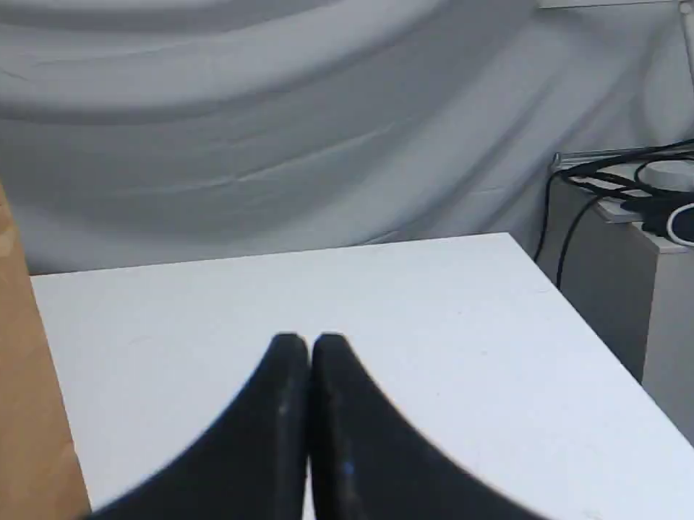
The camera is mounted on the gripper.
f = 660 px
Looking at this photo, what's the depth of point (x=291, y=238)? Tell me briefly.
The estimated depth of point (x=291, y=238) from the camera is 124.3 cm.
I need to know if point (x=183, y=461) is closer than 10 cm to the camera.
Yes.
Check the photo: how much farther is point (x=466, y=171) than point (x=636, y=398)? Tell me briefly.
Taking point (x=636, y=398) as the reference, point (x=466, y=171) is farther away by 70.7 cm.
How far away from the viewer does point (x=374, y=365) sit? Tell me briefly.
In this image, the depth of point (x=374, y=365) is roughly 52.3 cm.
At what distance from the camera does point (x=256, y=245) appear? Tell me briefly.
From where the picture was taken, point (x=256, y=245) is about 123.9 cm away.
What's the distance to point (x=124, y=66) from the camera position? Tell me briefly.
The camera sees point (x=124, y=66) at a depth of 101.1 cm.
